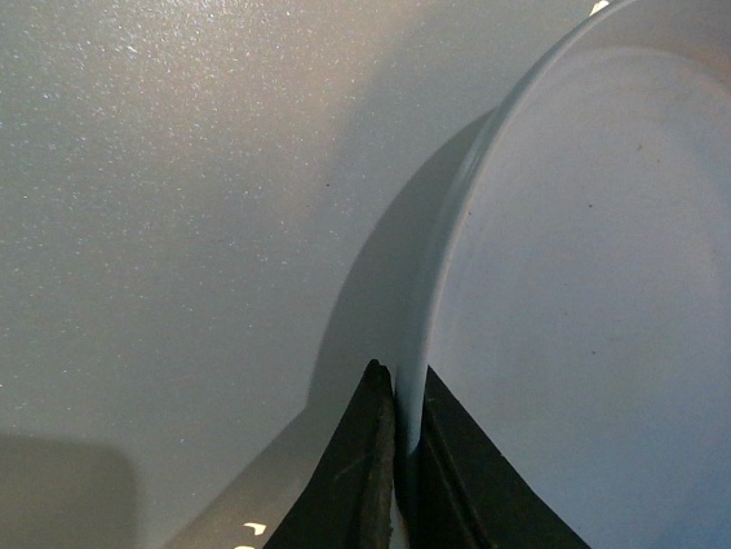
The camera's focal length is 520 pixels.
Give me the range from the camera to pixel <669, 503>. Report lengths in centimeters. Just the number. 15.4
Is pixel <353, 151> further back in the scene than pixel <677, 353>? no
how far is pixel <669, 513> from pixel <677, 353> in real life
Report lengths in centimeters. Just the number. 4.7
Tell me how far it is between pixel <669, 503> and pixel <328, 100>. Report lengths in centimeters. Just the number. 15.0
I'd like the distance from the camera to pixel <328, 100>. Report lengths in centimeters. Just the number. 10.8
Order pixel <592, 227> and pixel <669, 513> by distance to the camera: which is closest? pixel <592, 227>
